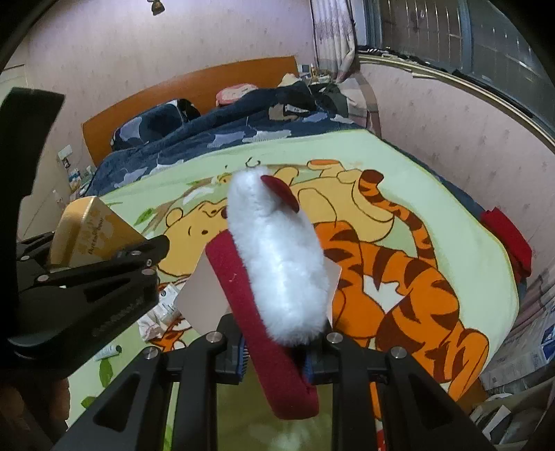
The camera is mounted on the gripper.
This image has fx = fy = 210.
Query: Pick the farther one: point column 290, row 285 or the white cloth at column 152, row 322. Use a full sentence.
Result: Comparing how far point column 290, row 285 and the white cloth at column 152, row 322 are from the camera, the farther is the white cloth at column 152, row 322.
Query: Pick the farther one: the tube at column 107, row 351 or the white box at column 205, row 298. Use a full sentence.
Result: Comparing how far the tube at column 107, row 351 and the white box at column 205, row 298 are from the camera, the farther is the tube.
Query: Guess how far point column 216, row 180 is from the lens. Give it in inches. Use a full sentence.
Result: The camera is separated from point column 216, row 180 by 28.6in.
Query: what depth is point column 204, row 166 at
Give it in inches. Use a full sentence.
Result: From the viewpoint of this photo, point column 204, row 166 is 32.1in away.
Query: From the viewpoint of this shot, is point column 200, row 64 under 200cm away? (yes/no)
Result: Yes.
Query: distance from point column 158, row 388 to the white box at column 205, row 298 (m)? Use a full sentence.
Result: The real-world distance between point column 158, row 388 and the white box at column 205, row 298 is approximately 0.198m.
